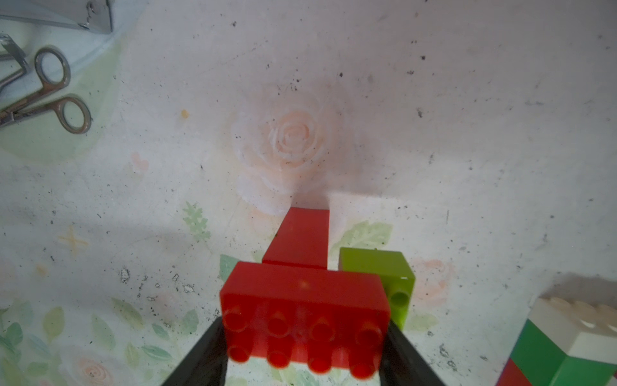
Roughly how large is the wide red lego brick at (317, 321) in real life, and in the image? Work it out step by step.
Physical size ~ 6.1 cm
Edges: (222, 312), (386, 328)
Size in the image = sqrt((386 - 222)**2 + (328 - 312)**2) = 165 px
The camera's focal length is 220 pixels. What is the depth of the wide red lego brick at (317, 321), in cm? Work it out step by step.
Distance = focal length * physical size / size in the image = 220 * 6.1 / 165 = 8.1 cm
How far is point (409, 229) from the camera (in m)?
0.169
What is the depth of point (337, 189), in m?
0.168
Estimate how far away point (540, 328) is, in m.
0.163
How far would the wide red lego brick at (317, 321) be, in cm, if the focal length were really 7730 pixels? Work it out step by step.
Distance = focal length * physical size / size in the image = 7730 * 6.1 / 165 = 285.8 cm
